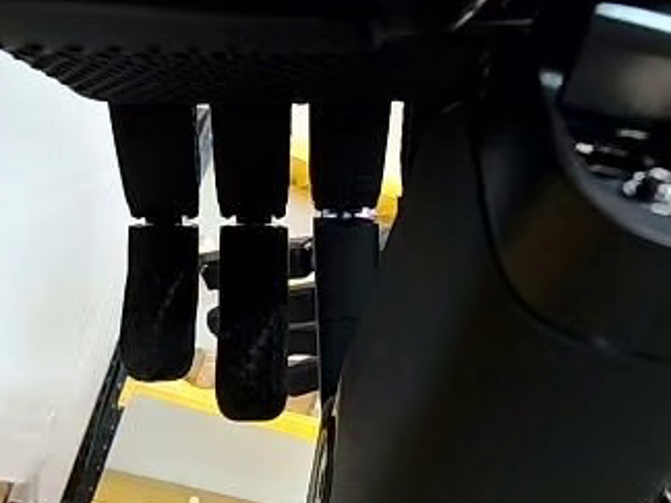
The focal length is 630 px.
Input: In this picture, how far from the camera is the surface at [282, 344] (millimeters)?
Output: 150 millimeters
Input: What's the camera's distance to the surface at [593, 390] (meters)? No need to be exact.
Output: 0.07 meters
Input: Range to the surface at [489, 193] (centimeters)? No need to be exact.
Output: 6 centimeters
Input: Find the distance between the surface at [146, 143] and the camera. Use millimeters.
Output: 123 millimeters
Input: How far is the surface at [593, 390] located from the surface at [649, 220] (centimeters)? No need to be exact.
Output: 2 centimeters
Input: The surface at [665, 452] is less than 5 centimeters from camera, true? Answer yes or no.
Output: no
